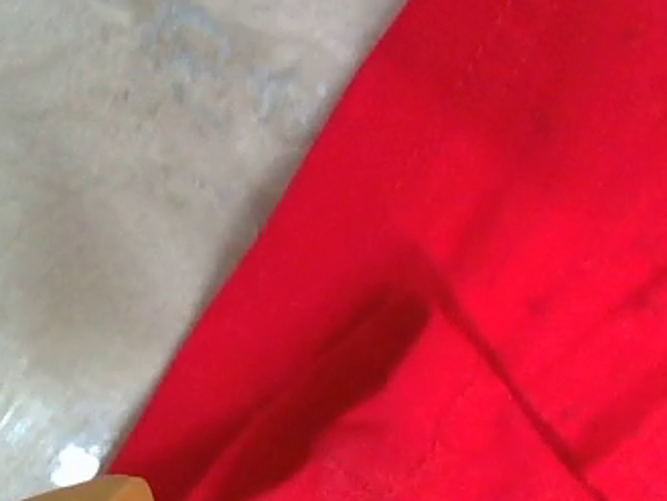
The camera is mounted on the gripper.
From the camera, how far is pixel (x=564, y=128)? Roughly is fine.
12cm
Looking at this photo, what's the depth of pixel (x=19, y=426)? Roughly is fine.
12cm
Would you say pixel (x=205, y=471) sits under 30cm away from the camera? (Y/N)
Y
Please report the distance between the lens and pixel (x=303, y=72). Roughly is fine.
11cm
Estimate the camera's range to pixel (x=268, y=151). Roughly is fine.
11cm
Estimate the distance that separates pixel (x=424, y=410) and pixel (x=205, y=471). Roughly is fine.
4cm
Kindly provide the distance between pixel (x=19, y=426) and pixel (x=303, y=72). Roughly is fine.
7cm
Between pixel (x=268, y=151) and pixel (x=564, y=128), what's the distance? Roughly is fine.
5cm
